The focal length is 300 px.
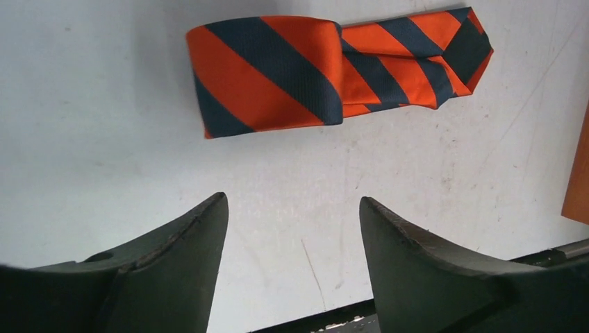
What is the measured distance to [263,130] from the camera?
14.6 centimetres

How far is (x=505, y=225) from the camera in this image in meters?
0.33

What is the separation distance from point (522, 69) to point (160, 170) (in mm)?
332

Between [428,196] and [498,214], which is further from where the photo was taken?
[498,214]

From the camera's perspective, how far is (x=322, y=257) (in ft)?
0.82

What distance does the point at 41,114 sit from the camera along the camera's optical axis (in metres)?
0.16

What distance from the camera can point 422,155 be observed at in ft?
0.86

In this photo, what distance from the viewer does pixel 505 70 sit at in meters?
0.28

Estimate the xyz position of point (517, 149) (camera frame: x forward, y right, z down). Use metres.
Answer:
(0.308, 0.231, -0.018)

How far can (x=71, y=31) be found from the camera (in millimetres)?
156

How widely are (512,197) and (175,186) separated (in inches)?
13.42

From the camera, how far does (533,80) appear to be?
29.3cm

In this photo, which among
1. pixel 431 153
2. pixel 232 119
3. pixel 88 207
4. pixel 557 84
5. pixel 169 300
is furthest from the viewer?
pixel 557 84

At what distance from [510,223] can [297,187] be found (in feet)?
0.88

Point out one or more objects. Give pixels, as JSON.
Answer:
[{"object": "tie", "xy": [333, 69]}]

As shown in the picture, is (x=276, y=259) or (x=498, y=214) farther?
(x=498, y=214)

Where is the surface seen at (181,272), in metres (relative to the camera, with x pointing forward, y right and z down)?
(0.089, -0.034, 0.032)

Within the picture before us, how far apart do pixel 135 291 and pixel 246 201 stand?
0.15 meters
